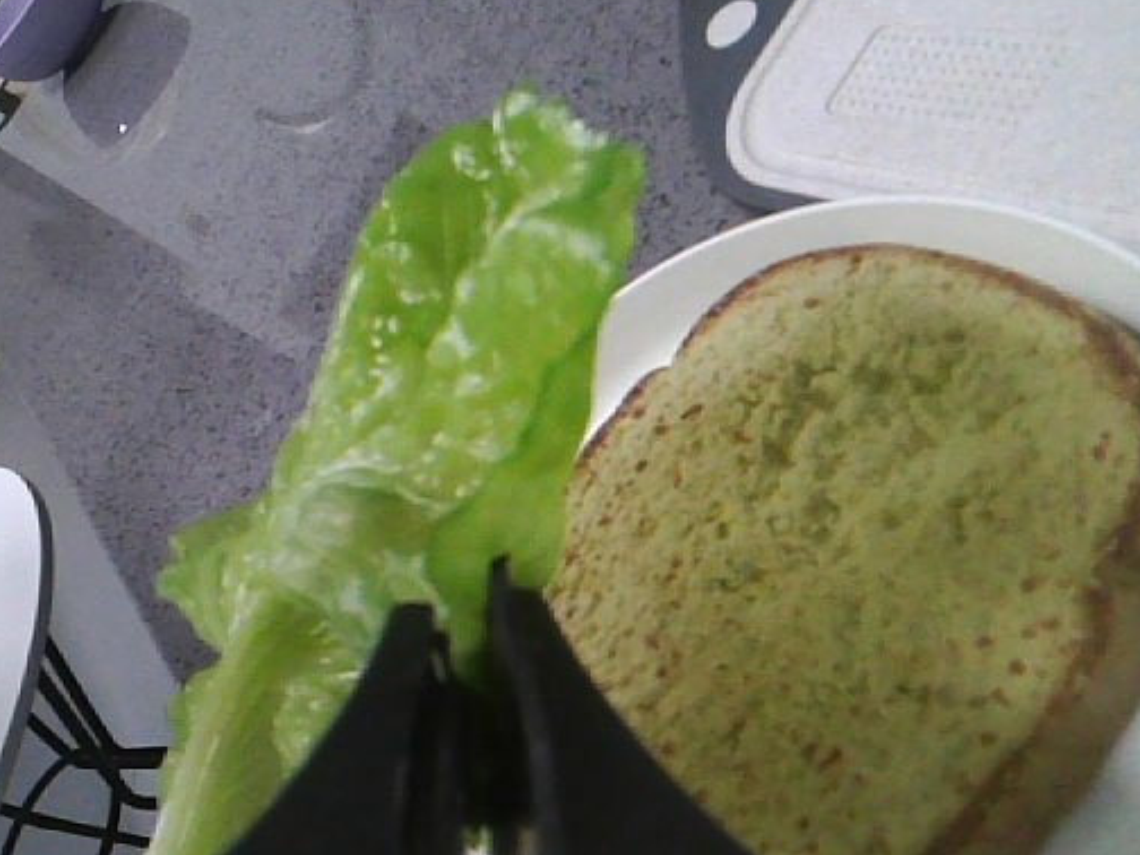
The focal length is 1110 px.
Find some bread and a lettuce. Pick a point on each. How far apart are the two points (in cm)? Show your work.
Bread: at (860, 584), depth ≈ 17.8 cm
Lettuce: at (424, 462), depth ≈ 13.0 cm
Gap in the image plane ≈ 7.2 cm
Depth gap = 17.8 - 13.0 = 4.8 cm
Straight-line distance = √(gap in the image plane² + depth gap²) = √(7.2² + 4.8²) = 8.7 cm
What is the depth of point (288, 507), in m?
0.139
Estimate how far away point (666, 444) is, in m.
0.220
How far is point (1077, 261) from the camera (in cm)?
18.3
